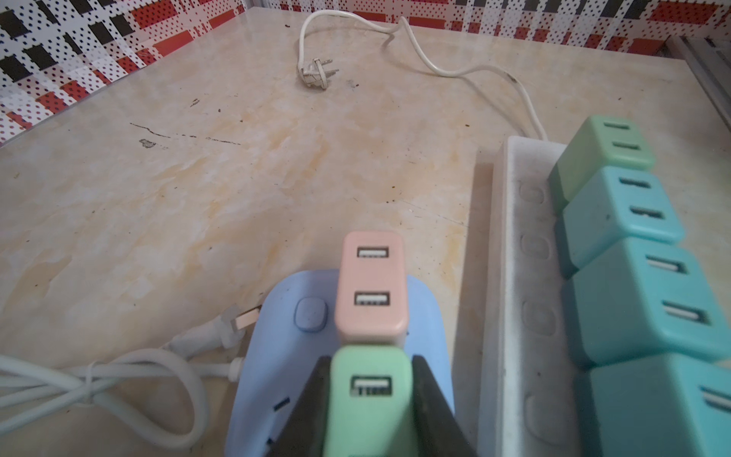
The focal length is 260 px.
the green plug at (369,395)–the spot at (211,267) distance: 160 mm
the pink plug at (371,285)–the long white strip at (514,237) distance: 111 mm
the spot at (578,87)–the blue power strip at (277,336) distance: 404 mm
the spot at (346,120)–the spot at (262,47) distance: 236 mm
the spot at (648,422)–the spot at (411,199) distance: 166 mm
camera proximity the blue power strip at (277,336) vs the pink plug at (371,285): The pink plug
